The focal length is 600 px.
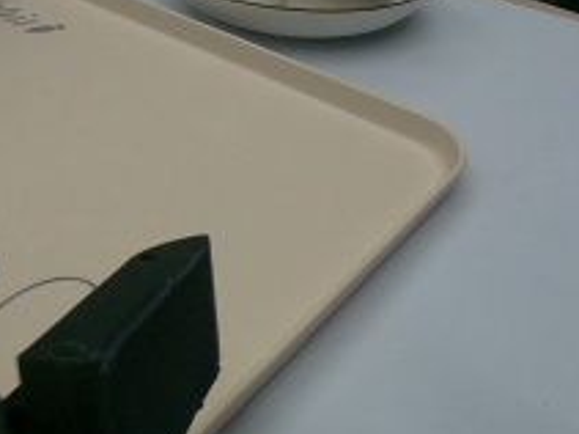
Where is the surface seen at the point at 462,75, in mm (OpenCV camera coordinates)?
(105, -86, 350)

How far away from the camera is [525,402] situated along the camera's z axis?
0.582 feet

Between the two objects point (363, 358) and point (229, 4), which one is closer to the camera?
point (363, 358)

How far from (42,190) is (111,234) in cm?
4.0

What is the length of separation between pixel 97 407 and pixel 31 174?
21.5 cm

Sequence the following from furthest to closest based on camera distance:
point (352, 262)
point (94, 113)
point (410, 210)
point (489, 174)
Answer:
point (94, 113)
point (489, 174)
point (410, 210)
point (352, 262)

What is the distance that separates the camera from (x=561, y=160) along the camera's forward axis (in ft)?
0.931

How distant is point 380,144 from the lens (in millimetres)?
283

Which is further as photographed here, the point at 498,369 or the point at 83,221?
the point at 83,221

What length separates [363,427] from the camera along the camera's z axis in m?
0.173

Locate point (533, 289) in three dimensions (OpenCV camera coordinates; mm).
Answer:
(93, 28, 215)

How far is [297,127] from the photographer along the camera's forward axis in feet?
0.962

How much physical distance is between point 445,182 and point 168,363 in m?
0.187

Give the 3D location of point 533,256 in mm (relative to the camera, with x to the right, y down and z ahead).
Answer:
(99, 16, 230)

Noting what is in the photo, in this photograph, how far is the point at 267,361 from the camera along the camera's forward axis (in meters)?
0.177

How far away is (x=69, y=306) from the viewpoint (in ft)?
0.676

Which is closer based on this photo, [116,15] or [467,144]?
[467,144]

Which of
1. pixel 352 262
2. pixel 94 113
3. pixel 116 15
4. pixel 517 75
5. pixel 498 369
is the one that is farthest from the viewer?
pixel 116 15

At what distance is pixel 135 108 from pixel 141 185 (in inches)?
2.42

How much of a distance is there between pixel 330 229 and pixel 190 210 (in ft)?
0.183

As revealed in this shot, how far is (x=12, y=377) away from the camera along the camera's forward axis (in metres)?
0.184

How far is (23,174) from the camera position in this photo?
0.861 ft

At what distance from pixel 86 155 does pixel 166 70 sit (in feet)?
0.269
